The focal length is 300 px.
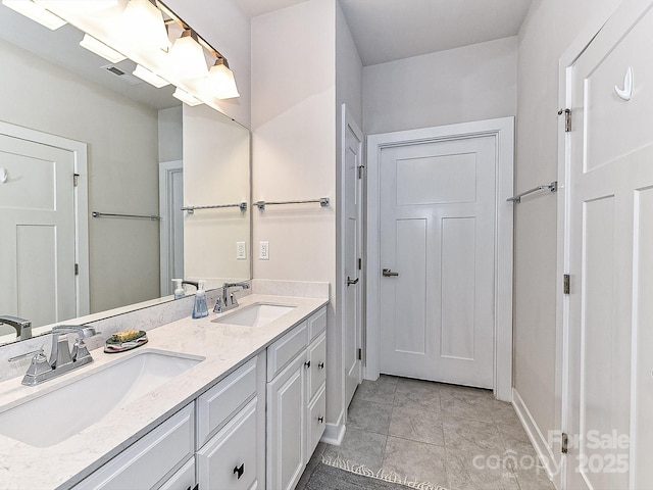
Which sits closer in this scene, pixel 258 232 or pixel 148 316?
pixel 148 316

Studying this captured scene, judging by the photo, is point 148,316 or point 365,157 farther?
point 365,157

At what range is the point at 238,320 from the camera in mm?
1579

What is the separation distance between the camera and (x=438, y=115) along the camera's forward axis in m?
2.38

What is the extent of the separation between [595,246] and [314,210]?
1315mm

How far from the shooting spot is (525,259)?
194cm

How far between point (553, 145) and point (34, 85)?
217cm

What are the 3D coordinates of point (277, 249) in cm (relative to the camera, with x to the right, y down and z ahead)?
(-32, 3, 189)

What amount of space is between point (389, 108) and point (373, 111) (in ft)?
0.43

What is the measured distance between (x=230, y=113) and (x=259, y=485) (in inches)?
72.3

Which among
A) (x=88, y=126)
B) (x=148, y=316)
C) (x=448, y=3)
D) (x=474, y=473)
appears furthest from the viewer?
(x=448, y=3)

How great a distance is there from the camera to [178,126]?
144 centimetres

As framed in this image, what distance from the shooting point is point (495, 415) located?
6.68ft

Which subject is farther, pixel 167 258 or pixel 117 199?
pixel 167 258

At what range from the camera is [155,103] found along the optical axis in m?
1.32

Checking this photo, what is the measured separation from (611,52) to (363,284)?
76.3 inches

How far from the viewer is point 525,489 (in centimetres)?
146

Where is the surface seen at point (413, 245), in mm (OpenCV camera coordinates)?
(743, 4, 2516)

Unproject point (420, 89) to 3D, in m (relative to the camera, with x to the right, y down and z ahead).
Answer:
(0.77, -1.28, 2.42)

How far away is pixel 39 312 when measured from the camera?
935 millimetres

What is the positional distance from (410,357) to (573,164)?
1.84 meters

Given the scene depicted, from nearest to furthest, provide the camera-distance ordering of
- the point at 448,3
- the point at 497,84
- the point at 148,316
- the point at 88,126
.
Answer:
the point at 88,126 → the point at 148,316 → the point at 448,3 → the point at 497,84

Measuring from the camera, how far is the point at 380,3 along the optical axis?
1856 mm
